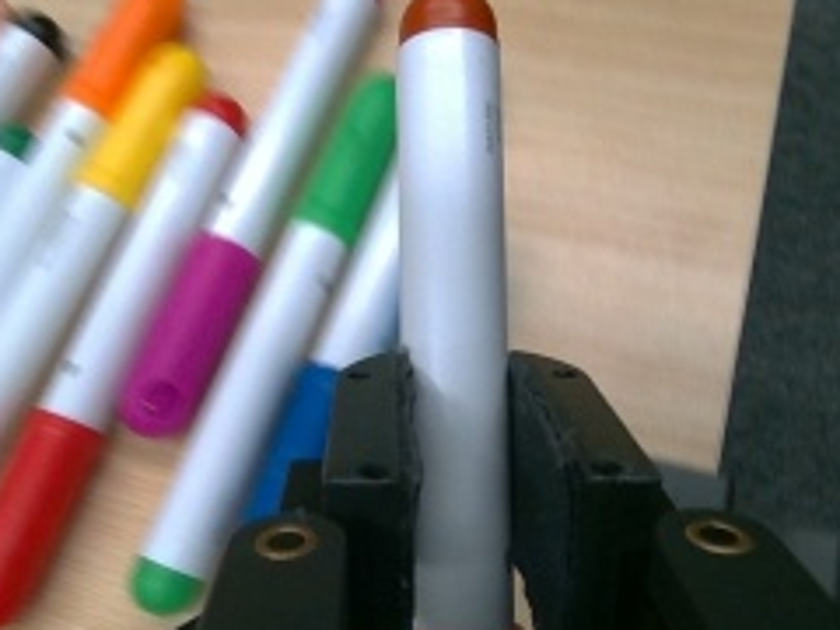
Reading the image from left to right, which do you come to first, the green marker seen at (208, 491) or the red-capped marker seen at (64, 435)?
the red-capped marker
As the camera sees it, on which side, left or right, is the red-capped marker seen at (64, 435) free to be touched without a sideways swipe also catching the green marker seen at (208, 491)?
left
